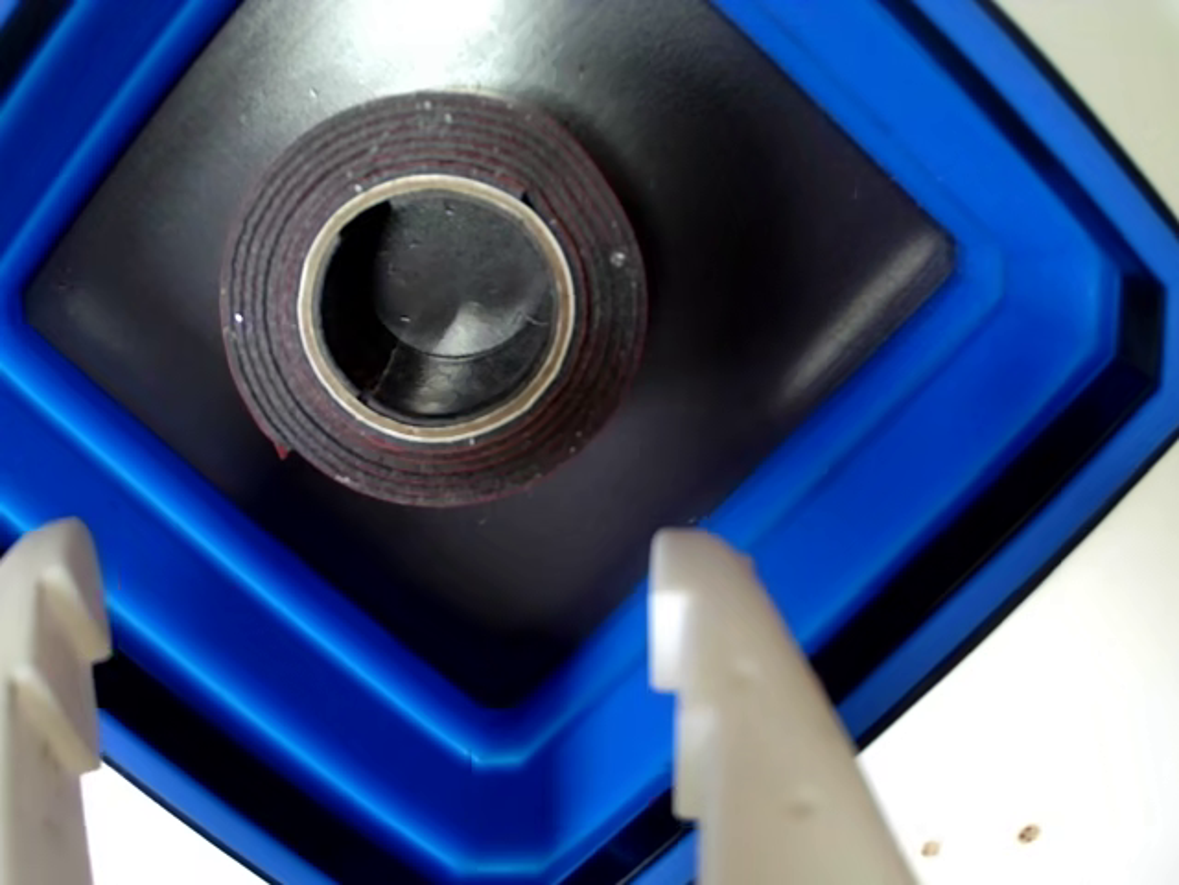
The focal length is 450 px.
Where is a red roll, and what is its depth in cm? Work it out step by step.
Location: (608, 353)
Opposite edges: (433, 93), (433, 506)
Apparent span = 506 - 93 = 413 px
True span ≈ 11.4 cm
Distance from the camera = focal length × true span / apparent span = 450 × 11.4 / 413 = 12.4 cm
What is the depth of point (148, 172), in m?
0.143
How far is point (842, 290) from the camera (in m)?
0.150
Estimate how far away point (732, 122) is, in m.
0.140
